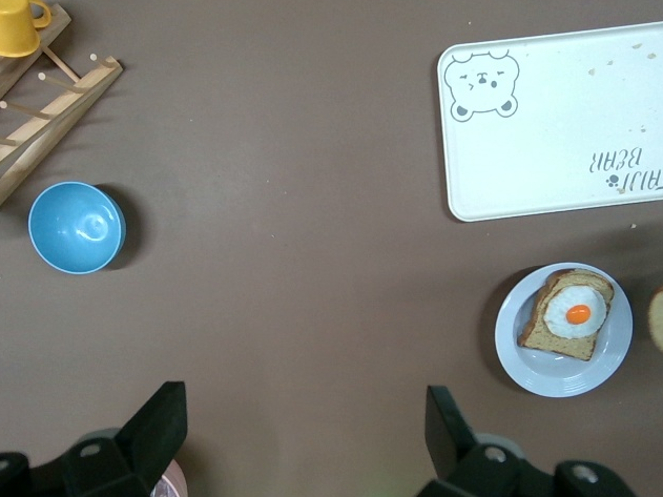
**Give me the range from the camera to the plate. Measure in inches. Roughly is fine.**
26 inches

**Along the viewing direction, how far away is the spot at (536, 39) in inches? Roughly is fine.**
24 inches

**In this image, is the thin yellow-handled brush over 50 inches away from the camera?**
No thin yellow-handled brush in view, so I can't say.

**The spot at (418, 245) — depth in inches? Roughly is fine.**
26 inches

